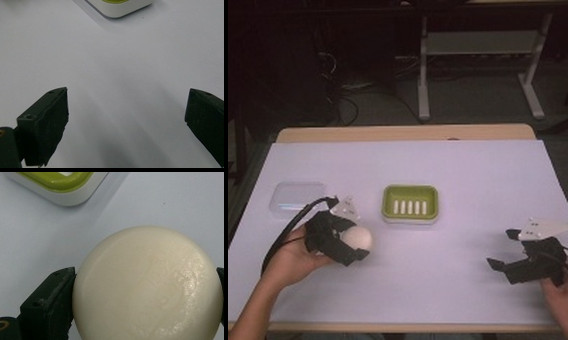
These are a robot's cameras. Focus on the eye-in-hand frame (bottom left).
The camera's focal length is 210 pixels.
what depth is the round cream-white soap located at 147,299 at
(1) 2.1 in
(2) 3.0 in
Answer: 2
what depth is pixel 162,203 at
(1) 7.3 in
(2) 1.6 in
(3) 3.4 in
(4) 0.8 in
Answer: 1
what depth is pixel 67,303 at
(1) 5.0 in
(2) 7.6 in
(3) 3.3 in
Answer: 3
what depth is pixel 8,278 at
(1) 6.7 in
(2) 3.5 in
Answer: 1
